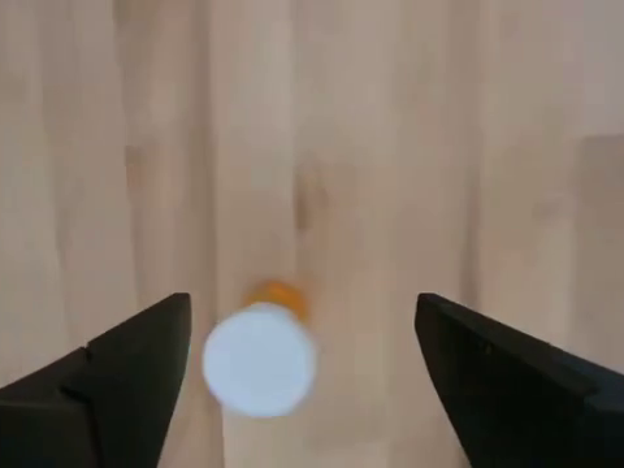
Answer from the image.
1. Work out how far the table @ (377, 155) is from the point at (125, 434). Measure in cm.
18.1
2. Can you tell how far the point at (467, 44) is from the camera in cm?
21.2
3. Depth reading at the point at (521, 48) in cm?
21.2
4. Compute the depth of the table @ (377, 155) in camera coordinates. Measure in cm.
21.8
